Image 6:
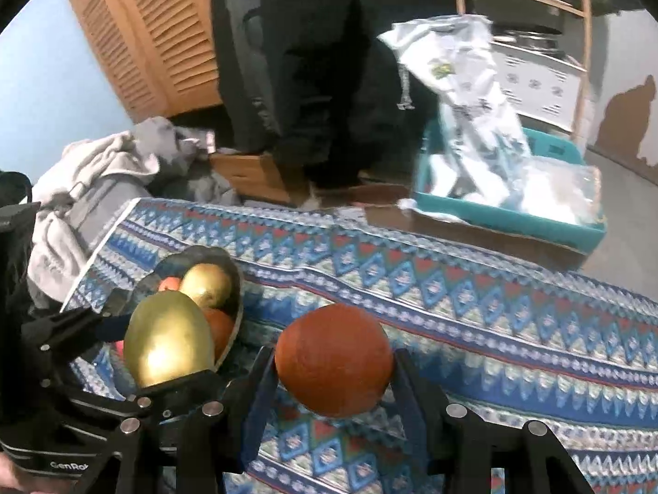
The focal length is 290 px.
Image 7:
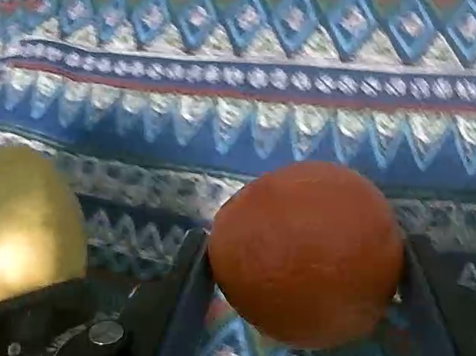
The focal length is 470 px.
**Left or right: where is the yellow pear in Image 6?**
left

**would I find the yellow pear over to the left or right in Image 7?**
left

